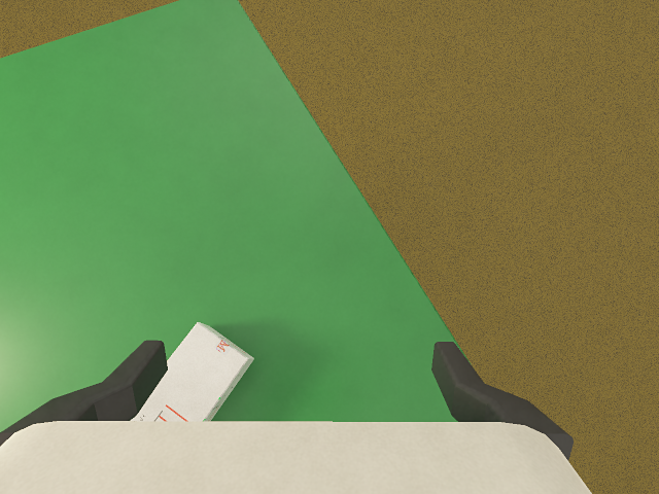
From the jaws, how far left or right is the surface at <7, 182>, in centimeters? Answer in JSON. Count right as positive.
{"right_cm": -25.4}
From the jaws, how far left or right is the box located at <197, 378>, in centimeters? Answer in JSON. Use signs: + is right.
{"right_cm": -7.4}
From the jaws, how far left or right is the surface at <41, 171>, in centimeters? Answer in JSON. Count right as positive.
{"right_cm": -23.0}
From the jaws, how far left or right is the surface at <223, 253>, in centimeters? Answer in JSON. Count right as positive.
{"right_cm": -7.4}
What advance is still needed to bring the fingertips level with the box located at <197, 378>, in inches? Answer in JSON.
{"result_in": 3.1}
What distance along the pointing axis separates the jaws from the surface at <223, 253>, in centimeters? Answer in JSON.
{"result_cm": 16.0}
